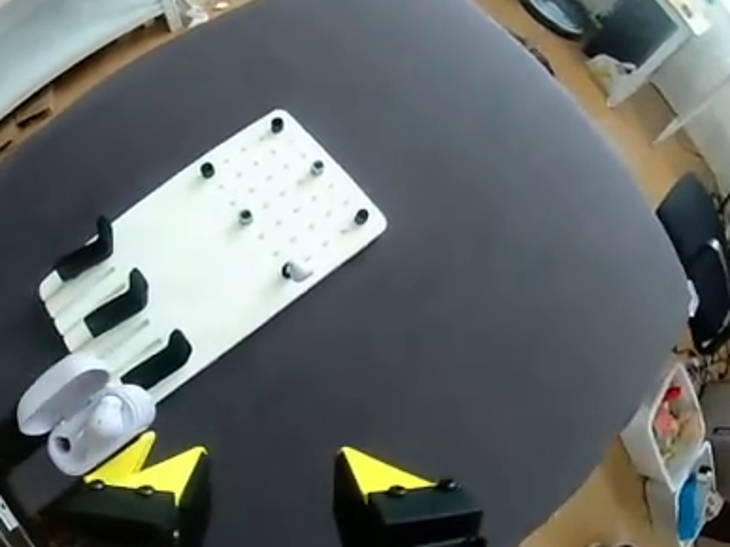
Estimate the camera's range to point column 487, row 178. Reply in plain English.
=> In camera coordinates, point column 487, row 178 has a depth of 40.3 cm.
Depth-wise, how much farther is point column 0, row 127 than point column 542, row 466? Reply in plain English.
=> Compared with point column 542, row 466, point column 0, row 127 is farther from the lens by 64.0 cm.
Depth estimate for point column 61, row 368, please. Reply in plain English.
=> Point column 61, row 368 lies at roughly 11.2 cm from the camera.
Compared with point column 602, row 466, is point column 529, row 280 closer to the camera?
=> Yes
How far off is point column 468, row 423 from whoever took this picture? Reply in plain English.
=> From where the picture was taken, point column 468, row 423 is about 33.7 cm away.
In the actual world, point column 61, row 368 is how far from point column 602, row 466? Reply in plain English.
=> The straight-line distance between point column 61, row 368 and point column 602, row 466 is 151.6 cm.
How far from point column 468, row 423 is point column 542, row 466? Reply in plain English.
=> Straight-line distance, point column 542, row 466 to point column 468, row 423: 10.5 cm.
